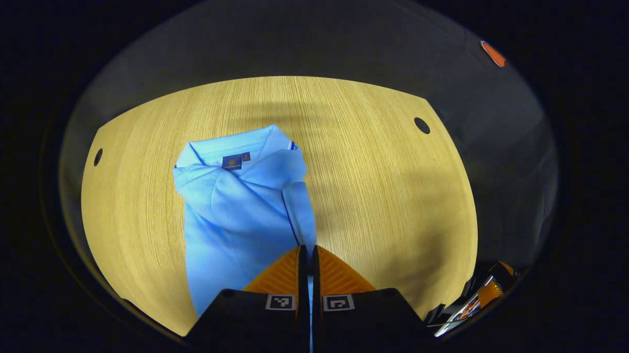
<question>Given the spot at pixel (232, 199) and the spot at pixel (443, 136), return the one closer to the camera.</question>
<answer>the spot at pixel (232, 199)</answer>
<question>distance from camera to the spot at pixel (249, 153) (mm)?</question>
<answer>Depth: 214 millimetres.</answer>
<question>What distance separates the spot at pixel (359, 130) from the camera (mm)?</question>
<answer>290 millimetres from the camera.</answer>
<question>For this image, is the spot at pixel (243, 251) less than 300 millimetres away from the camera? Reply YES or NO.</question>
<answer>YES.</answer>
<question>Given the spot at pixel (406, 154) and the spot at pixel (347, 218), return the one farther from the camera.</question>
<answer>Farther: the spot at pixel (406, 154)</answer>
